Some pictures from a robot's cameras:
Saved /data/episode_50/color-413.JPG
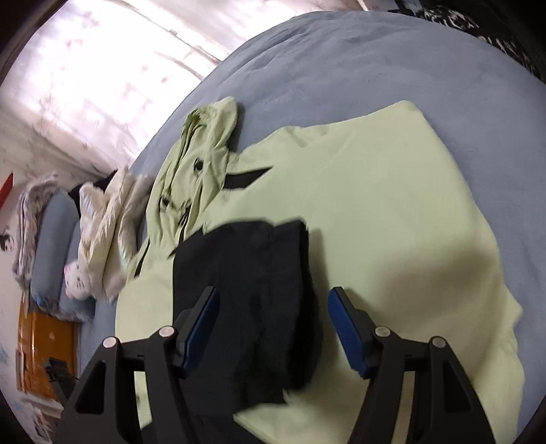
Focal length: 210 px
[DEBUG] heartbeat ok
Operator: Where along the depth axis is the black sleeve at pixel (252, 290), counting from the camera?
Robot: 0.152 m or so.
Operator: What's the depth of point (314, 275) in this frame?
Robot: Looks like 0.138 m.
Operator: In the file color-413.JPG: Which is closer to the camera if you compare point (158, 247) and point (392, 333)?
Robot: Point (392, 333) is the nearer one.
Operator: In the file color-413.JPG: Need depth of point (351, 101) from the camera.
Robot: 0.180 m or so.
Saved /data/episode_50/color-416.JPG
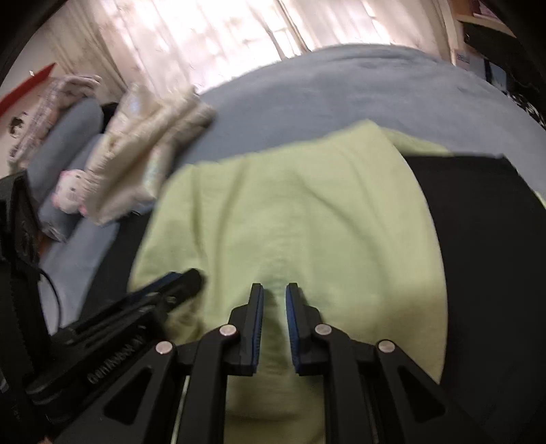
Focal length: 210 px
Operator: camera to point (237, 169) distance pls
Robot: Point (237, 169) sits about 0.194 m away.
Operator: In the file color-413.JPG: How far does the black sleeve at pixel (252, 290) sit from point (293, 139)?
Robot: The distance is about 0.154 m.
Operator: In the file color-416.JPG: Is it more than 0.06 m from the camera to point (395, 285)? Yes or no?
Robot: yes
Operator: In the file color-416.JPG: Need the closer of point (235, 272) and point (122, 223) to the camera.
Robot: I'd say point (235, 272).
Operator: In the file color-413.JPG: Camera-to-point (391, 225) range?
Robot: The camera is 0.114 m from point (391, 225).
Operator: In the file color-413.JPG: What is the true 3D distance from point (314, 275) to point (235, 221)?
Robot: Just about 0.091 m.
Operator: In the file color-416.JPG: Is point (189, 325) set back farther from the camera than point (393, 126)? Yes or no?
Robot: no
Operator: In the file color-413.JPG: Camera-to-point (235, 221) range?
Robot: Point (235, 221) sits about 0.188 m away.
